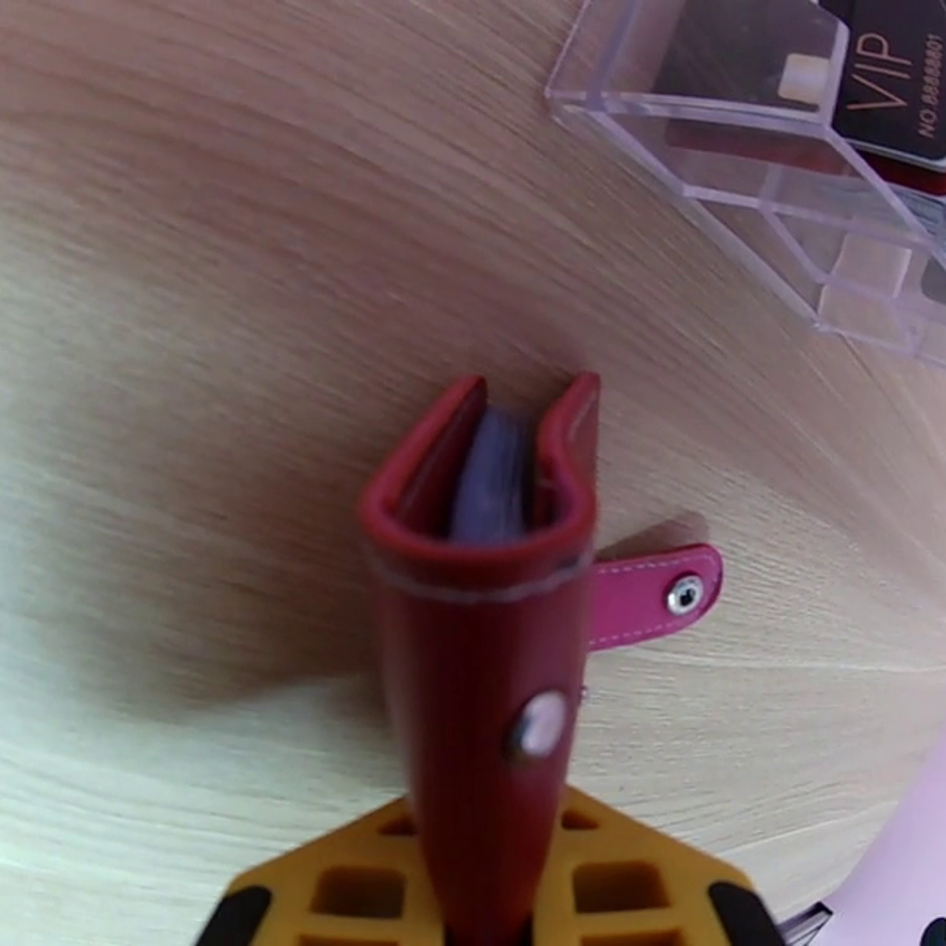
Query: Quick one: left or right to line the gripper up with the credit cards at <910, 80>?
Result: right
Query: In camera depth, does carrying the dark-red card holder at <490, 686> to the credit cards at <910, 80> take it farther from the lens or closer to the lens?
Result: farther
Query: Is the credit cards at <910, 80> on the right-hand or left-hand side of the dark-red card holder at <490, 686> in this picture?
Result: right
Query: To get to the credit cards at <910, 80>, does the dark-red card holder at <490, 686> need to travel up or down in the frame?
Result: up
